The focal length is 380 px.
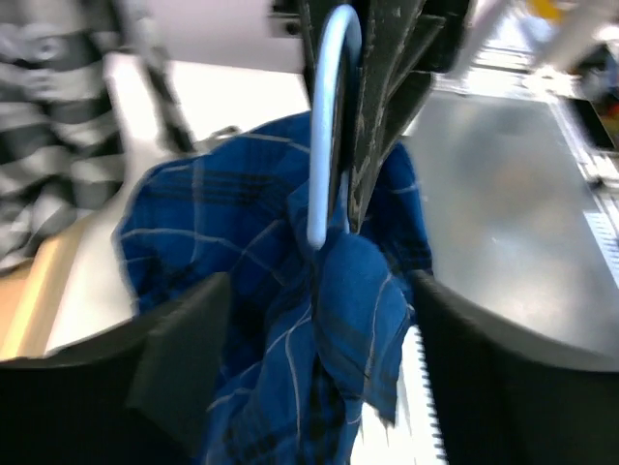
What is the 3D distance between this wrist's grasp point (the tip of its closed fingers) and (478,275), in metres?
0.485

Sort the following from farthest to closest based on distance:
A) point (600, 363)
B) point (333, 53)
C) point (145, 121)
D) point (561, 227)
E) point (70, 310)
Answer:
point (561, 227), point (145, 121), point (70, 310), point (333, 53), point (600, 363)

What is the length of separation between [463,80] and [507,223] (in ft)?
1.143

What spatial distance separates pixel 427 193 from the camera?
62.7cm

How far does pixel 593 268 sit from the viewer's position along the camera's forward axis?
0.607 meters

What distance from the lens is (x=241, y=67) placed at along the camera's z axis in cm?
73.8

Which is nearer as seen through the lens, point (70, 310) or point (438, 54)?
point (438, 54)

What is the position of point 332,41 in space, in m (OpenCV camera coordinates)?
(0.005, -0.050, 0.098)

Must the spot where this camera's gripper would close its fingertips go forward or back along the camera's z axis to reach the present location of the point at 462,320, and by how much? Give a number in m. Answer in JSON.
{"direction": "back", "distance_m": 0.055}

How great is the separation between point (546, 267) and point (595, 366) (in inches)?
24.58

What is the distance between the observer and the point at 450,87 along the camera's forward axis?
2.537 feet

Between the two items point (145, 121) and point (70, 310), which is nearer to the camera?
point (70, 310)

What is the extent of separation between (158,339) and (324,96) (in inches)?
2.84

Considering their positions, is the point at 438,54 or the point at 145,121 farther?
the point at 145,121

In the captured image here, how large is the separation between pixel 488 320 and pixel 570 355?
0.080 feet

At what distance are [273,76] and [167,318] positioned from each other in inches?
27.10

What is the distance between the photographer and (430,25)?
13.0cm

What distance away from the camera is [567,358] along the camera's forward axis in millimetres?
67

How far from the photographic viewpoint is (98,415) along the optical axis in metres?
0.064

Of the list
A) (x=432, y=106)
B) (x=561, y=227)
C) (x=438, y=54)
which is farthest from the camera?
(x=432, y=106)

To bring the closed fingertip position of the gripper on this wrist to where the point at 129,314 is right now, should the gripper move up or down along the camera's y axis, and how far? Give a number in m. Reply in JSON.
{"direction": "down", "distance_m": 0.071}

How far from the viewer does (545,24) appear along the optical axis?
96.1 cm

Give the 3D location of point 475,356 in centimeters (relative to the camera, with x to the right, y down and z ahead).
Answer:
(3.7, 2.8, 8.5)

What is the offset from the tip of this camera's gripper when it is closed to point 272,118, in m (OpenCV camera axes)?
(-0.074, -0.217, 0.503)

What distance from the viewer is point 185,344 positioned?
0.333ft

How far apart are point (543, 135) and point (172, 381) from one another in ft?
2.802

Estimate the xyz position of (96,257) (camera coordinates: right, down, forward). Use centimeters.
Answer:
(-25.9, 2.9, 44.5)
